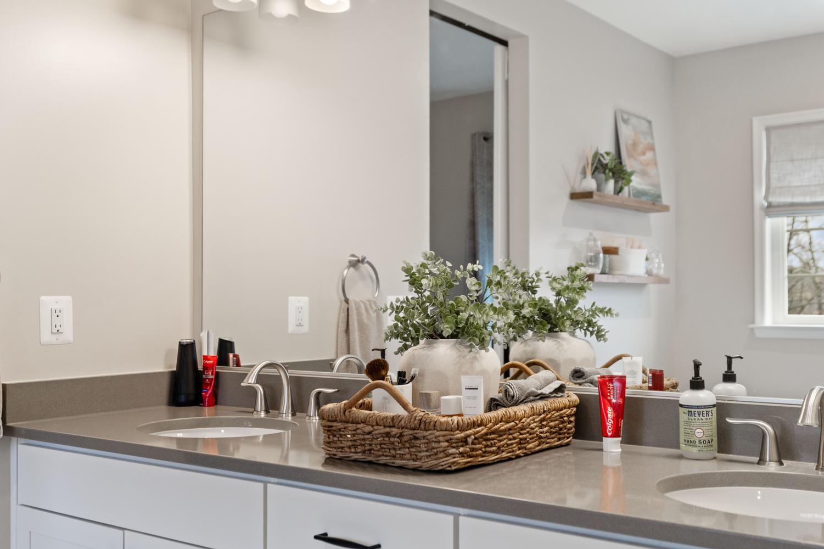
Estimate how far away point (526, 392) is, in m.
1.708
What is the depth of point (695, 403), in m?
1.609
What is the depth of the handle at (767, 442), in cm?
162.0
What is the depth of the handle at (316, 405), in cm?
221.3
